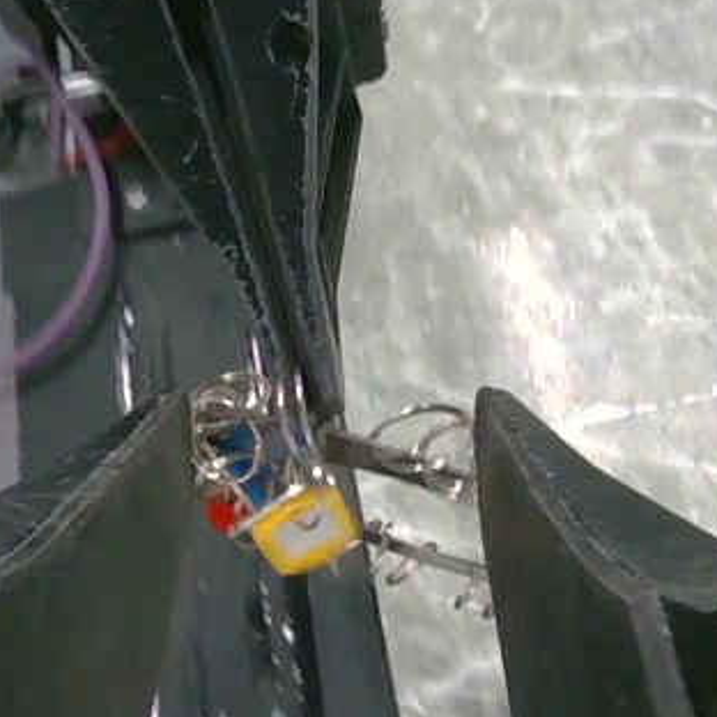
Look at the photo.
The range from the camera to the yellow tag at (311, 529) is 20.5 cm.
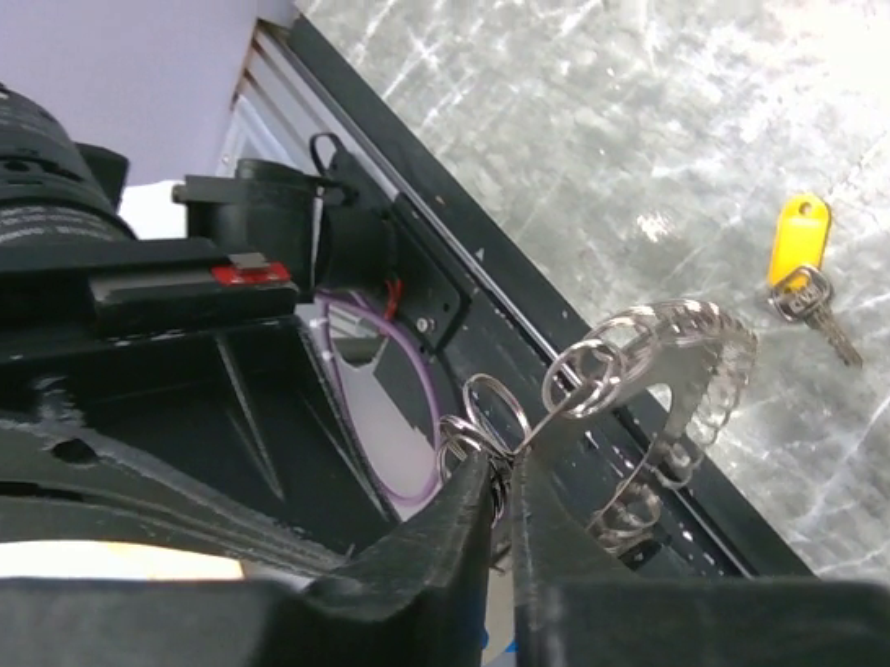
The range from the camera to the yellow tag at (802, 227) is 29.9 cm.
